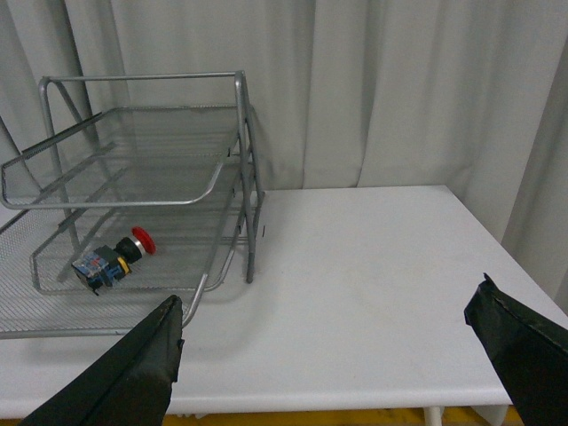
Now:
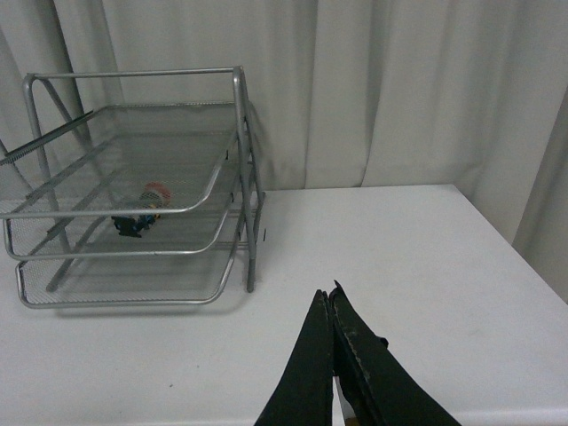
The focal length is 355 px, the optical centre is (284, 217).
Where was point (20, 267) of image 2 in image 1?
[34, 257]
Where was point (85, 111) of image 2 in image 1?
[94, 113]
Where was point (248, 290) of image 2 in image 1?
[248, 281]
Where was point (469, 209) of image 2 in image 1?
[459, 208]
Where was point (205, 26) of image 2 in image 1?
[209, 33]
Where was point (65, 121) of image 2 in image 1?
[76, 121]
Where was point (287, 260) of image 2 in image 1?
[284, 254]
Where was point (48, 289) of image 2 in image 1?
[58, 279]
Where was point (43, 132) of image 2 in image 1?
[55, 132]
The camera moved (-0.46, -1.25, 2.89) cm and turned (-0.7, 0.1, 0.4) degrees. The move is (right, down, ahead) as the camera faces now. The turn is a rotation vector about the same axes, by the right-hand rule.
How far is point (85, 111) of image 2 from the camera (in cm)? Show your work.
Same point in image 1: (94, 113)
Lens distortion: small
Corrected for the turn = (94, 113) rotated by (0.7, -0.1, -0.4) degrees = (92, 110)
Parallax in x = 92 - 85 = 7 px, too small to triangulate
Depth by eye ~ 59.1 cm
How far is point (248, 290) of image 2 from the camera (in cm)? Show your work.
Same point in image 1: (248, 281)
Lens distortion: small
Corrected for the turn = (248, 281) rotated by (0.7, -0.1, -0.4) degrees = (248, 277)
Parallax in y = 277 - 290 = -13 px
Pixels from centre = 277 - 217 = 60 px
Depth = (focal length * move down - pixels from centre * move ahead) / parallax = (355 * (-1.25) - 60 * 2.89) / (-13) = (-443.75 - 173.4) / (-13) = -617.15 / (-13) = 47.5 cm
